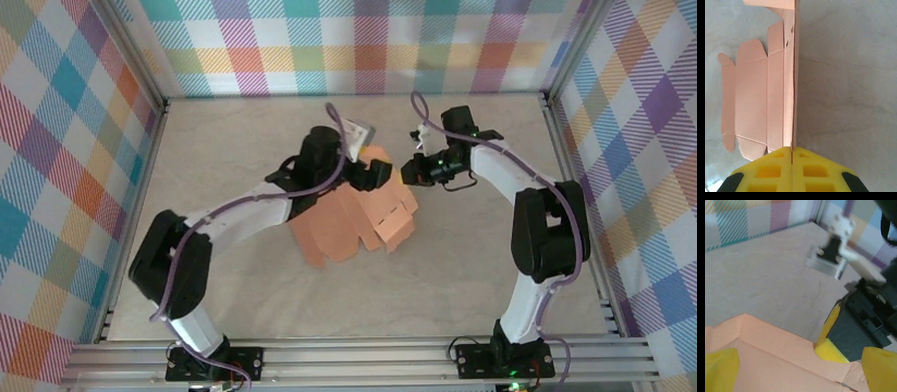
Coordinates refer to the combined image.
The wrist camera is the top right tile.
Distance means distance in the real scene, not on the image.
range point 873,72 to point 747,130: 8.8 inches
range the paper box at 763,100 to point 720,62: 6.7 inches
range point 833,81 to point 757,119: 5.8 inches
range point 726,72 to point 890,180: 12.9 inches
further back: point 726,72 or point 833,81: point 726,72
